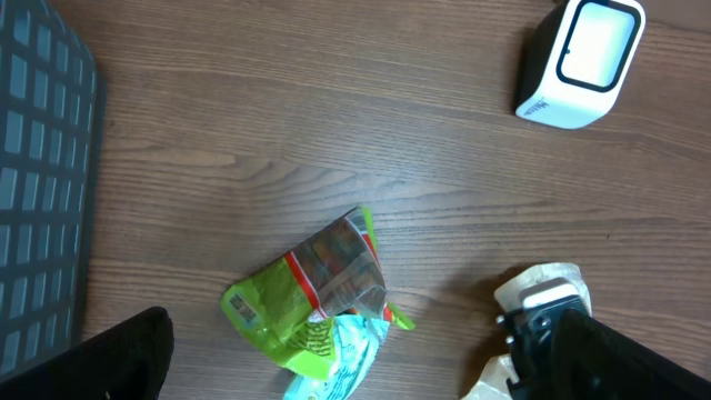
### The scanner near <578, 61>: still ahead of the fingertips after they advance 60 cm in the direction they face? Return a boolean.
False

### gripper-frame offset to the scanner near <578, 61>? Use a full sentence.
Shift 0.229 m to the right, 0.039 m up and 0.327 m forward.

